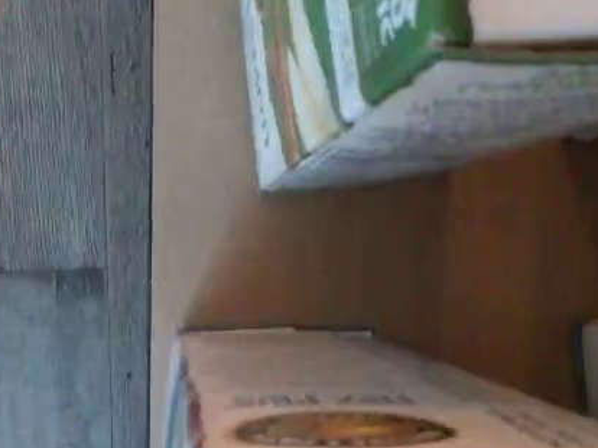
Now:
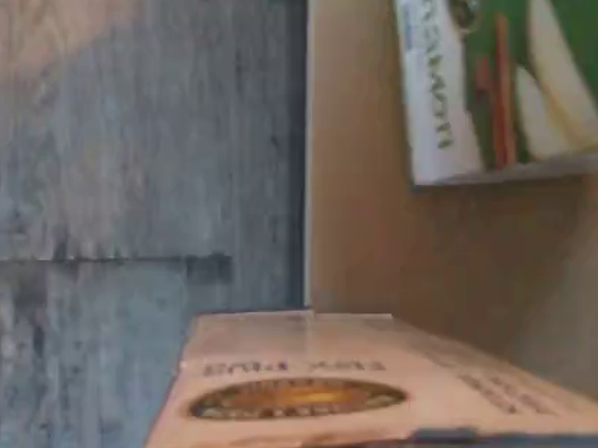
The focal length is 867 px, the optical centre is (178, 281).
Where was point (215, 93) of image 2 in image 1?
[88, 96]
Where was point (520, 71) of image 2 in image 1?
[288, 53]
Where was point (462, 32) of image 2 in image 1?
[261, 15]
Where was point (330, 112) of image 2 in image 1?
[175, 112]
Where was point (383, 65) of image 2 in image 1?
[231, 62]
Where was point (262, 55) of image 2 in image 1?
[137, 57]
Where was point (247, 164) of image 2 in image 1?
[122, 171]
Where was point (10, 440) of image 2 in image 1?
out of view
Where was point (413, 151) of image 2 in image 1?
[257, 153]
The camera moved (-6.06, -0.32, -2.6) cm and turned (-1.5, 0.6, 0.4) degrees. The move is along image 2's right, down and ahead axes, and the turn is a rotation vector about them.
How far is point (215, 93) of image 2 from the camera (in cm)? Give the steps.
Match in image 1: (88, 96)
Lens distortion: small
Without the rotation = (88, 96) rotated by (1.5, -0.6, -0.4) degrees = (77, 73)
Parallax in x = 77 - 215 = -138 px
Pixels from centre = 77 - 178 = -101 px
Depth = (focal length * move right - pixels from centre * move ahead) / parallax = (867 * (-6.06) - (-101) * (-2.6)) / (-138) = (-5254.02 - 262.6) / (-138) = -5516.62 / (-138) = 40.0 cm
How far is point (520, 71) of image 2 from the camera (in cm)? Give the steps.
Match in image 1: (288, 53)
Lens distortion: small
Without the rotation = (288, 53) rotated by (1.5, -0.6, -0.4) degrees = (278, 28)
Parallax in x = 278 - 520 = -242 px
Pixels from centre = 278 - 178 = 100 px
Depth = (focal length * move right - pixels from centre * move ahead) / parallax = (867 * (-6.06) - 100 * (-2.6)) / (-242) = (-5254.02 - (-260)) / (-242) = -4994.02 / (-242) = 20.6 cm
